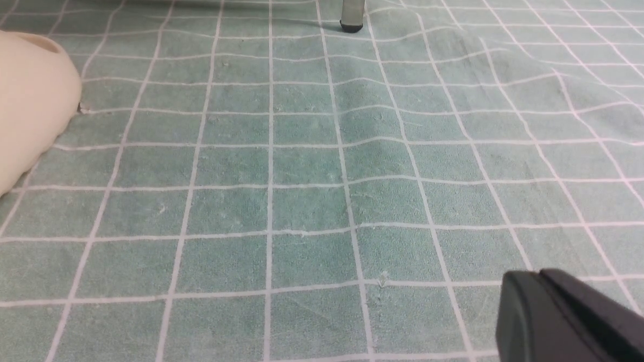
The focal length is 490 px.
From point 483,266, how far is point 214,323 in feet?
0.489

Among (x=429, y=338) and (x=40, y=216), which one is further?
(x=40, y=216)

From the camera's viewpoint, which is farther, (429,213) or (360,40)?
(360,40)

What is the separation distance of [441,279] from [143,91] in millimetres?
263

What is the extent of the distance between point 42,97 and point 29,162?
0.044 meters

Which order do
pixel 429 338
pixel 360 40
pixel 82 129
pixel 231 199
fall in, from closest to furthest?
pixel 429 338
pixel 231 199
pixel 82 129
pixel 360 40

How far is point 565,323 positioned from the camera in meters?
0.096

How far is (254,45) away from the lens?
44.7cm

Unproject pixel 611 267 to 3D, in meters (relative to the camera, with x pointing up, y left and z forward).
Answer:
(-0.050, -0.165, 0.280)

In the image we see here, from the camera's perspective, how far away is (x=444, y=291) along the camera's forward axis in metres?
0.262

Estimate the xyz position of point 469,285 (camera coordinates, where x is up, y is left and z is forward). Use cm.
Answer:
(-5.7, -8.0, 26.5)

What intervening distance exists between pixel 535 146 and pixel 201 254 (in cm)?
24.8

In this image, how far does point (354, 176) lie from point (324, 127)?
5.5cm

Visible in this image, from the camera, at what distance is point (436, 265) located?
27.4 cm

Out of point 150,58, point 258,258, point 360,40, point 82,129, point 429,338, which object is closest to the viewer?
point 429,338

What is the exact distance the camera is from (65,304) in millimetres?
245

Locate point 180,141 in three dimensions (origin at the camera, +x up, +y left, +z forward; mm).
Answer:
(27, 97, 341)

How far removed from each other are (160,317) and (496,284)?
0.579 feet

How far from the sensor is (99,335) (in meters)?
0.234

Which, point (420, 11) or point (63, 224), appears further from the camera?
point (420, 11)

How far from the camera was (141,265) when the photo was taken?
26.4cm

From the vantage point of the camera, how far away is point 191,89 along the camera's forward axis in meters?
0.389

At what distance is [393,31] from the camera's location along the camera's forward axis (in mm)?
478
